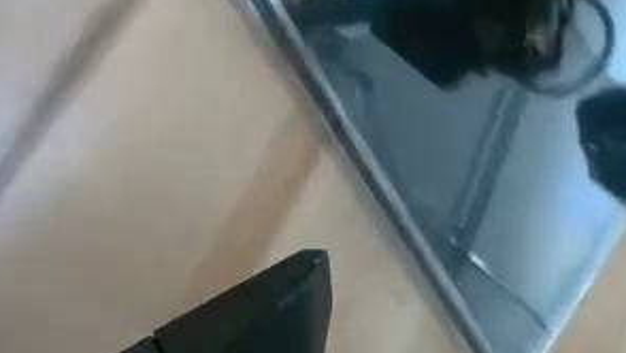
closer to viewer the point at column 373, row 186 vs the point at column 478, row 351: the point at column 373, row 186
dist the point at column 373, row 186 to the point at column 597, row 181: 8 centimetres
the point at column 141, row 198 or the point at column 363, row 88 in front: the point at column 141, row 198
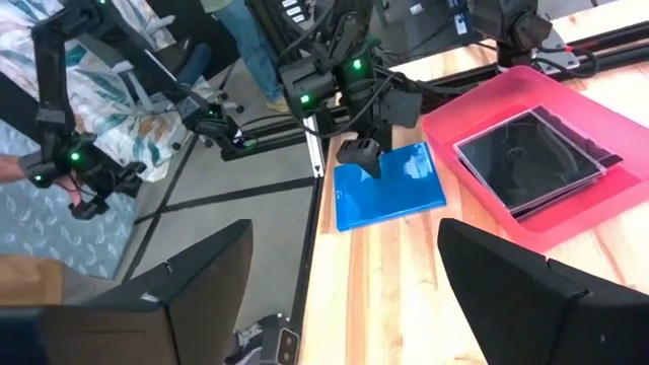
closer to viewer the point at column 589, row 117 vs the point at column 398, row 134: the point at column 589, row 117
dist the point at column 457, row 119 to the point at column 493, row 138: 6 centimetres
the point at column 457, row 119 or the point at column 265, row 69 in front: the point at column 457, row 119
